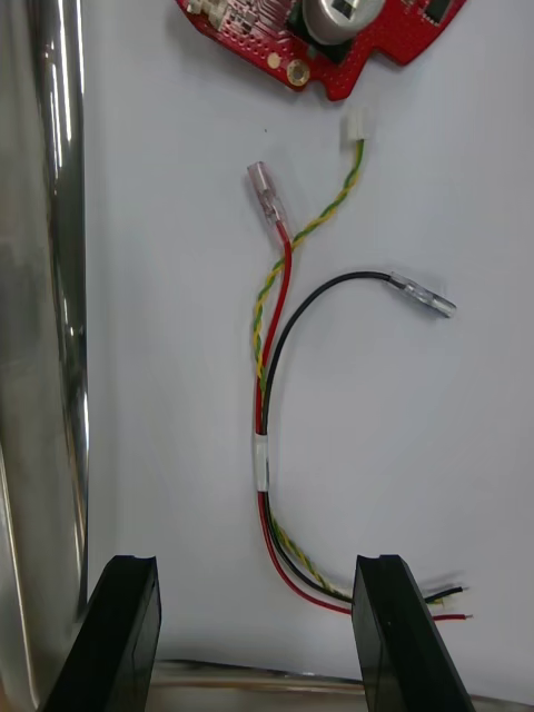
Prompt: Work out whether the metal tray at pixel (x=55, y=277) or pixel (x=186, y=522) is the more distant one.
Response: pixel (x=186, y=522)

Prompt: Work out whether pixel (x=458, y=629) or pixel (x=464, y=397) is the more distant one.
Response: pixel (x=458, y=629)

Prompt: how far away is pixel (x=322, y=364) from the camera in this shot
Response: 14.5 centimetres

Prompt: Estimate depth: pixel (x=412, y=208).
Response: 13.0 centimetres

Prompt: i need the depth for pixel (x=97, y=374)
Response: 14.6 centimetres

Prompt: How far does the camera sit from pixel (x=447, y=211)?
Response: 13.0 centimetres

